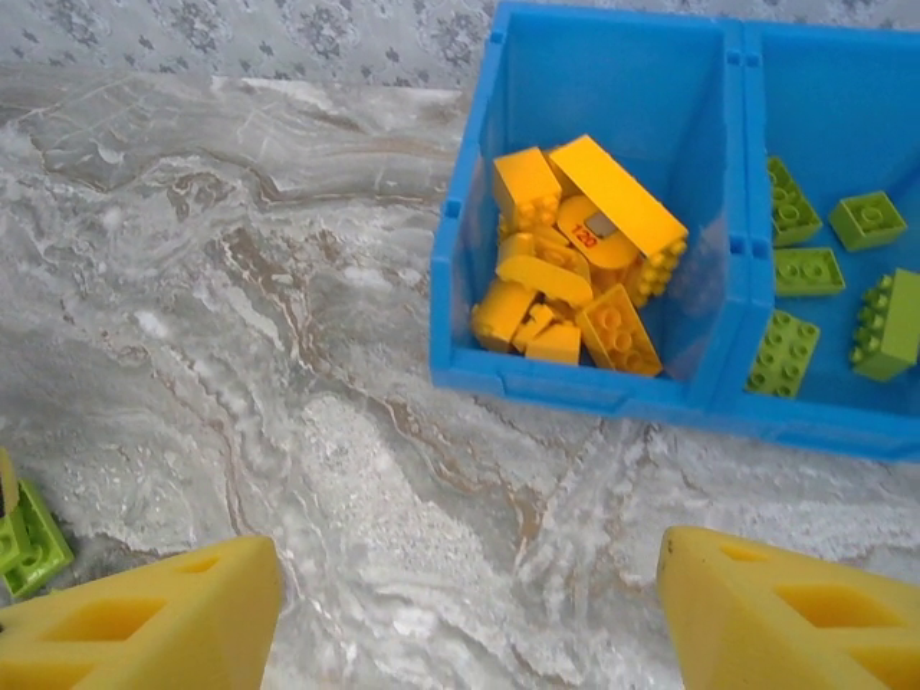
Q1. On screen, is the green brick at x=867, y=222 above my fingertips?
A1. yes

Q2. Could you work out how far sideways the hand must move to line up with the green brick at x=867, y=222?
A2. right: 27.6 cm

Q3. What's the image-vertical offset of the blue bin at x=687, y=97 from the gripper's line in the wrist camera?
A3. up: 6.3 cm

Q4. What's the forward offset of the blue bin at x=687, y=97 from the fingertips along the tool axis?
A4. approx. 34.3 cm

